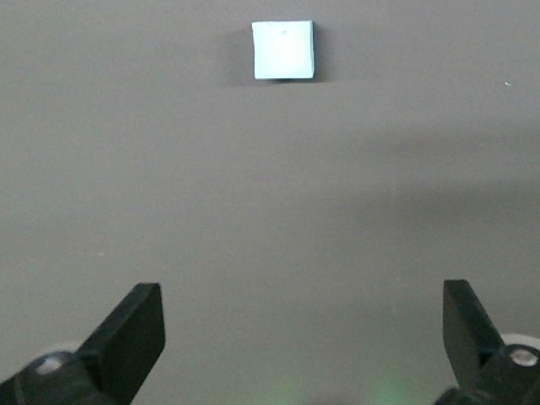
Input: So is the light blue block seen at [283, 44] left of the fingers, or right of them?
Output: left
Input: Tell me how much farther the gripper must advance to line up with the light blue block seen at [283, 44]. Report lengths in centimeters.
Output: 34.9
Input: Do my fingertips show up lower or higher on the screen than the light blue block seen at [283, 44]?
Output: lower
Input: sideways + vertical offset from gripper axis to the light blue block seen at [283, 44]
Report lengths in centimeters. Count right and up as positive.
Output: -4.4, 12.2
